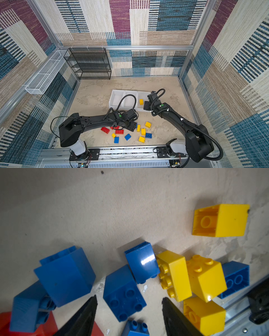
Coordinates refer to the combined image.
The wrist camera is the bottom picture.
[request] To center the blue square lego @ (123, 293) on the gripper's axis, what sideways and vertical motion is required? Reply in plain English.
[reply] The alignment correction needed for the blue square lego @ (123, 293) in the gripper frame is 0.2 inches left and 0.6 inches up.
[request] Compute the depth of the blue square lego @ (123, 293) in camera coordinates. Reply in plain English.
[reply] The camera depth at the blue square lego @ (123, 293) is 3.4 inches.
